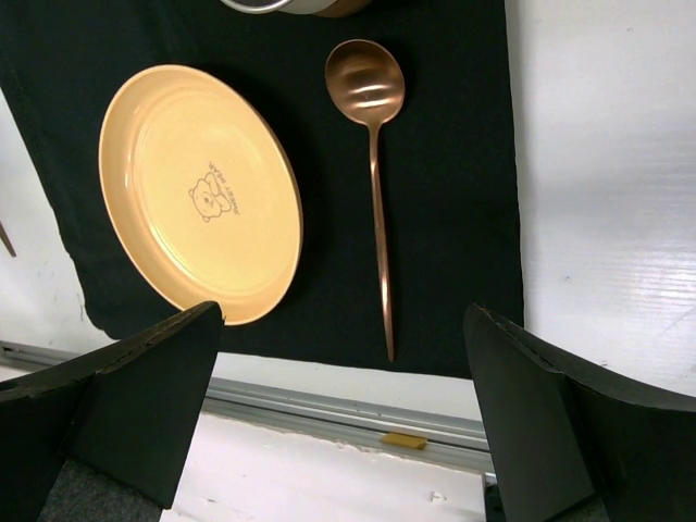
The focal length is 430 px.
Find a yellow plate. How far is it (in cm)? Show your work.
Location: (199, 187)
Edge pixels: (140, 73), (261, 315)
Span in the image = sqrt((261 - 140)^2 + (315 - 73)^2) = 271 px
True span: about 19.5 cm
Distance from the camera = focal length * true span / span in the image = 430 * 19.5 / 271 = 30.9 cm
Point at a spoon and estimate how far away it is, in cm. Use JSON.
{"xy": [365, 86], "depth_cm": 24.6}
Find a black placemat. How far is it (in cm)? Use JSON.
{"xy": [69, 53], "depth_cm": 35.5}
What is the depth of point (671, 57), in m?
0.197
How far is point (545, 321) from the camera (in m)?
0.270
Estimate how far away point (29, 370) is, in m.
0.627
